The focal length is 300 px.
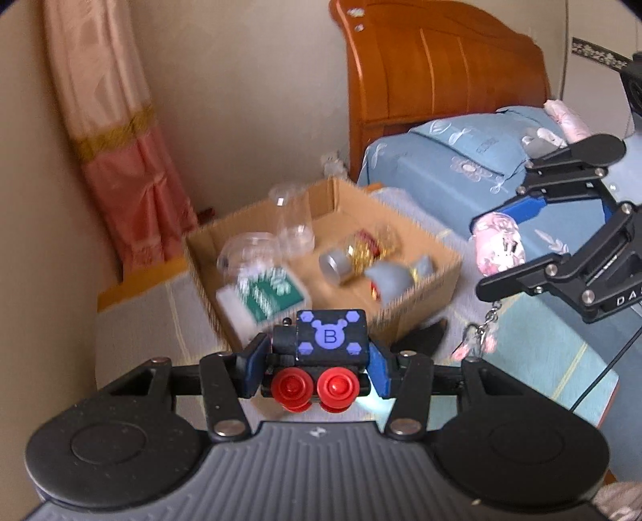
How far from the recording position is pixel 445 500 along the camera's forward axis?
0.037 m

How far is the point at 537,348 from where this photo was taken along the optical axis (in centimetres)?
28.0

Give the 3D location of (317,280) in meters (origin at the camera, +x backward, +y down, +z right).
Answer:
(-0.369, 0.015, 0.001)

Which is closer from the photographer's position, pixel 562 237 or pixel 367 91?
pixel 562 237

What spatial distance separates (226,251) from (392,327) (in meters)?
0.220

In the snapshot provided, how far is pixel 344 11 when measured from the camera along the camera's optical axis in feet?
2.471

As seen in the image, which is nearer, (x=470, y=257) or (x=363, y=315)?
(x=363, y=315)

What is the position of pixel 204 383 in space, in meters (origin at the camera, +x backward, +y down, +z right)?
(-0.081, 0.034, -0.034)

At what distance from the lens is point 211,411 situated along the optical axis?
0.066m

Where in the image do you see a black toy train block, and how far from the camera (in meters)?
(325,348), 0.131 meters

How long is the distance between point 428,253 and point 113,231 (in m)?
0.771

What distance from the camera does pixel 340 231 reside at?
0.444 m

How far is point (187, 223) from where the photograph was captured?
0.841 m

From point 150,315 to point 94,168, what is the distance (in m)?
0.443

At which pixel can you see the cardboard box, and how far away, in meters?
(437,276), 0.272 meters

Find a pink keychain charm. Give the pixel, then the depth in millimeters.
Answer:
[499, 244], 160 millimeters

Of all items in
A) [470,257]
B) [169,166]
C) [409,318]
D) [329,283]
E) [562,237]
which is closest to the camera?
[409,318]

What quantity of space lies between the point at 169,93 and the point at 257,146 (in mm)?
393

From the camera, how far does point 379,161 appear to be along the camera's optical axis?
995 millimetres

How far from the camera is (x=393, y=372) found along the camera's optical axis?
0.105 metres
